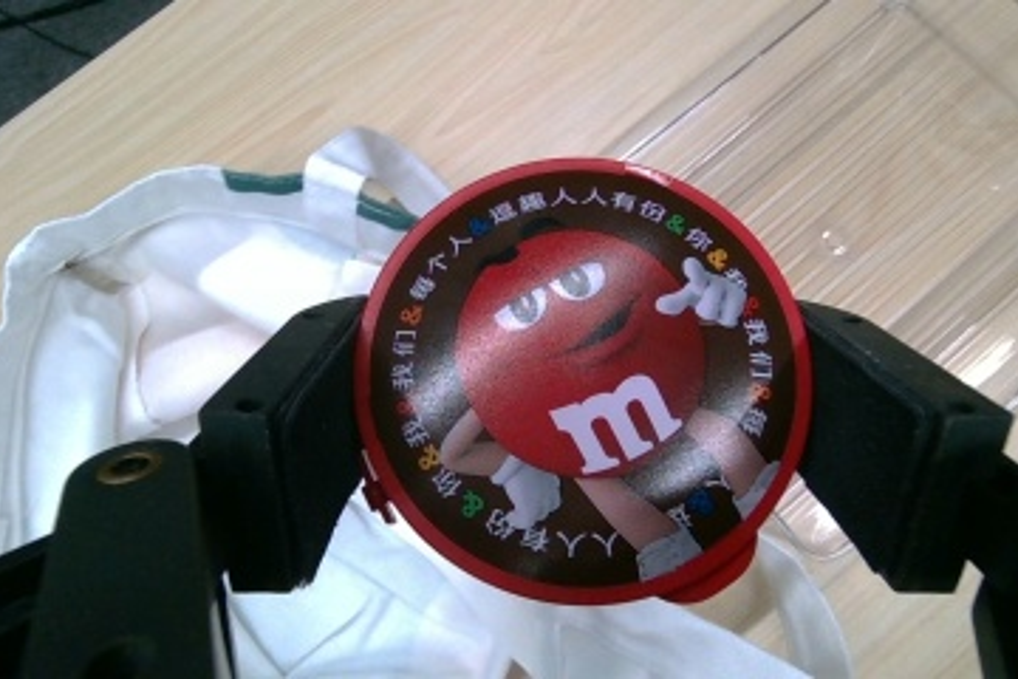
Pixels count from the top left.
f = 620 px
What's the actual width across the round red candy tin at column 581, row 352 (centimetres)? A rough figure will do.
To fit around the round red candy tin at column 581, row 352, the fingers should spread 7 cm.
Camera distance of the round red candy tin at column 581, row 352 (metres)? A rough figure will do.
The distance between the lens and the round red candy tin at column 581, row 352 is 0.09 m.
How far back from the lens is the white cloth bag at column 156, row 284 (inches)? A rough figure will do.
The white cloth bag at column 156, row 284 has a depth from the camera of 12 in.
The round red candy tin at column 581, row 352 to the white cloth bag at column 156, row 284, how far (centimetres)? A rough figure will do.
The real-world distance between the round red candy tin at column 581, row 352 and the white cloth bag at column 156, row 284 is approximately 29 cm.
